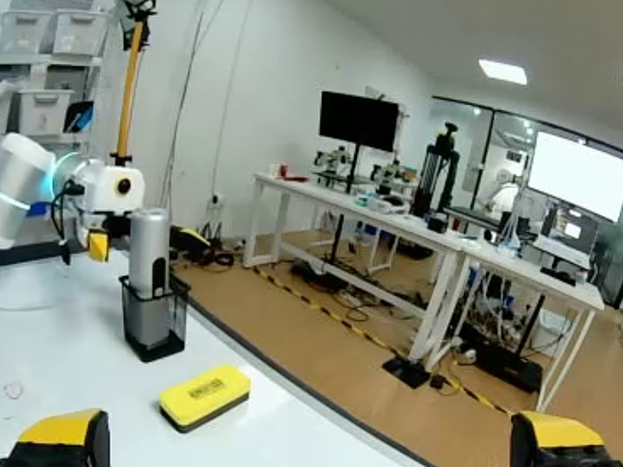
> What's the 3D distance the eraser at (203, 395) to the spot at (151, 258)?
17 cm.
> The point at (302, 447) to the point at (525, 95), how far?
579 cm.
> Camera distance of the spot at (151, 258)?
39 cm.
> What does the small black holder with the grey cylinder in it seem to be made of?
It seems to be made of black metal mesh.
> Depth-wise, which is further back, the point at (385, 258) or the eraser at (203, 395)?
The point at (385, 258).
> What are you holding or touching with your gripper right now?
Nothing; the gripper's fingers are apart with nothing between them touching them.
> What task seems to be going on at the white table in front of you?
It looks like a tabletop manipulation task involving the items on the table, though exactly what is to be done with them isn't clear.
